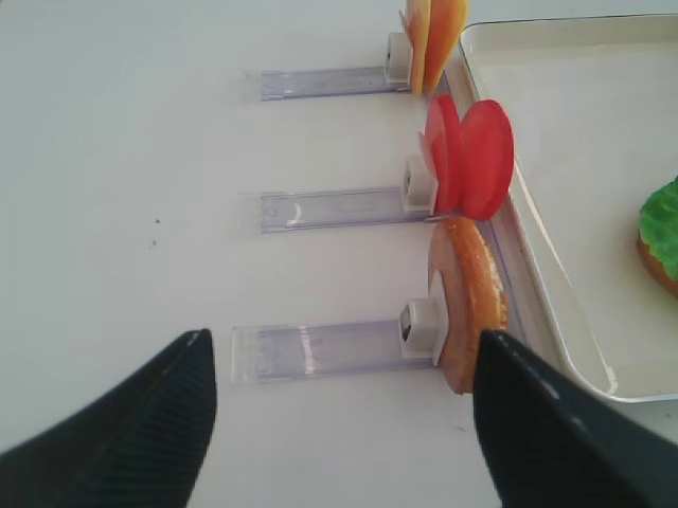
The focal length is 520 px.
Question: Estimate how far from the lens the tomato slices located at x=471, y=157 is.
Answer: Roughly 35.3 centimetres.

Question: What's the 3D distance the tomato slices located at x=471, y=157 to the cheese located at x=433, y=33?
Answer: Roughly 12.6 centimetres.

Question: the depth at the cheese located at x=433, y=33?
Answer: Roughly 41.7 centimetres.

